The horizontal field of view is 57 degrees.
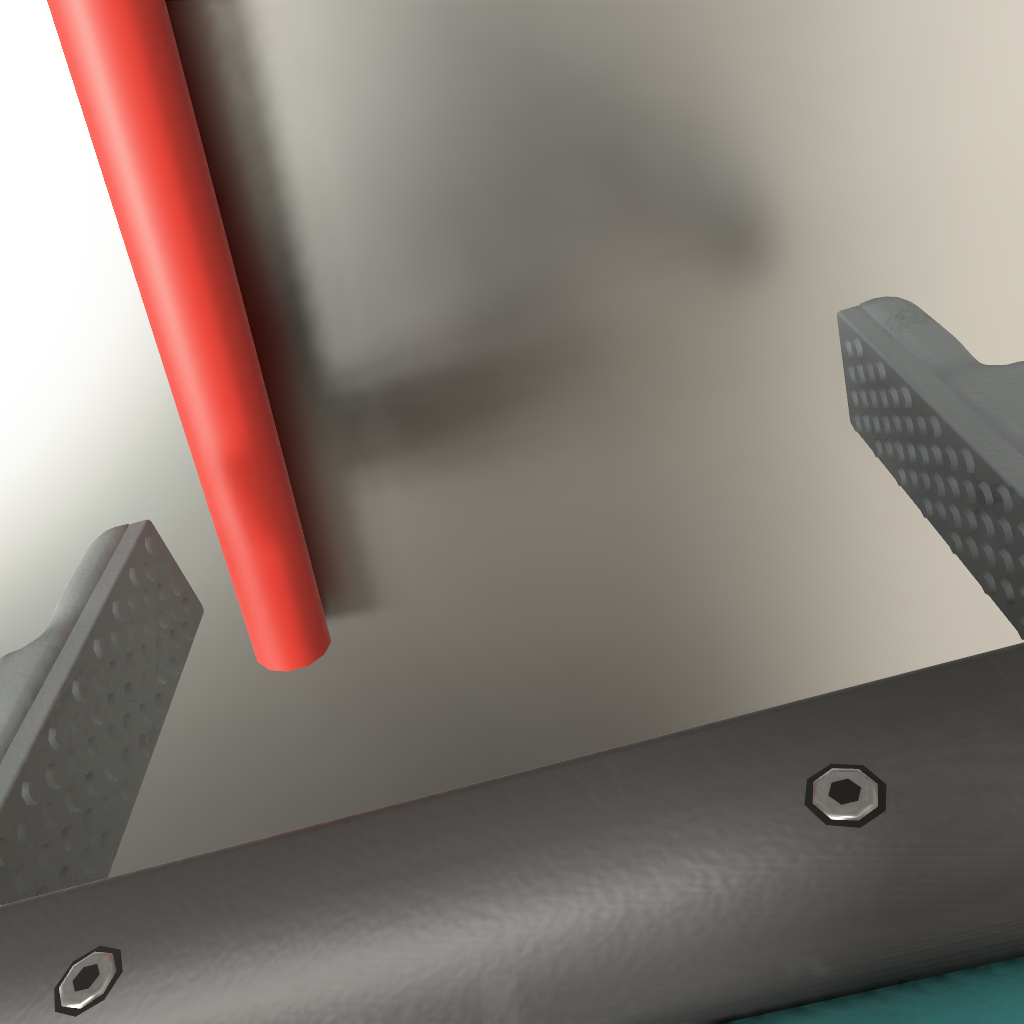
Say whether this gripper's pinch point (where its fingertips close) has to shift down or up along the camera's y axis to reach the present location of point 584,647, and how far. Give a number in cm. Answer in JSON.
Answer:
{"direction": "down", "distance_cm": 3.7}

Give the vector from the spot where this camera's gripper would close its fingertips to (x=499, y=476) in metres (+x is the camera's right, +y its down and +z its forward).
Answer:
(0.000, 0.000, 0.039)

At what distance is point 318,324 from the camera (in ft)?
0.565

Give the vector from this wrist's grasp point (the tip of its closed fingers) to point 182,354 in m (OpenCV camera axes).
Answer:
(-0.052, -0.019, 0.005)

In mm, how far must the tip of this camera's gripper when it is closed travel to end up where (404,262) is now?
43

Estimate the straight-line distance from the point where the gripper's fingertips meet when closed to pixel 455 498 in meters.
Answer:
0.042

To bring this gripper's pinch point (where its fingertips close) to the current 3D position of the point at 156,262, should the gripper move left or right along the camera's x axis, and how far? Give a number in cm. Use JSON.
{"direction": "left", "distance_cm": 5.3}

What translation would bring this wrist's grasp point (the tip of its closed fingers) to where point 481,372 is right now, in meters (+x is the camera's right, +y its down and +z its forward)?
(-0.003, -0.020, 0.027)

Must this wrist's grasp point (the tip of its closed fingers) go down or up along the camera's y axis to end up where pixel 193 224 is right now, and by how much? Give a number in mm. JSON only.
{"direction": "up", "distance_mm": 38}

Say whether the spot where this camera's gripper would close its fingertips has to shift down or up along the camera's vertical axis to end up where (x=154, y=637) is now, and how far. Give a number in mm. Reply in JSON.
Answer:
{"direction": "down", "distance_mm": 26}

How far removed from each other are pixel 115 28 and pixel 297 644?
112 millimetres

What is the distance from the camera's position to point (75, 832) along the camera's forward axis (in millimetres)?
112

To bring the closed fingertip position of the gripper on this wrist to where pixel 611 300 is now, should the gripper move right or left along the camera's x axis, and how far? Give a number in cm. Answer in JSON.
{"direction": "right", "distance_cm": 2.0}

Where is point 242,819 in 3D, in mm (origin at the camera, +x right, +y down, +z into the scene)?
(-68, 78, 240)

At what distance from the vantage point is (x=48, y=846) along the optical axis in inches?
4.23

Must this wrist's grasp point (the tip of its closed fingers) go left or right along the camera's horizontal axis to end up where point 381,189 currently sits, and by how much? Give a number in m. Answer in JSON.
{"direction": "left", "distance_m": 0.020}

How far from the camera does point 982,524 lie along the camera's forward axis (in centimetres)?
10.6

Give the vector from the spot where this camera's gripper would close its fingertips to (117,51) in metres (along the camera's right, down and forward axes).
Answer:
(-0.053, -0.058, -0.020)
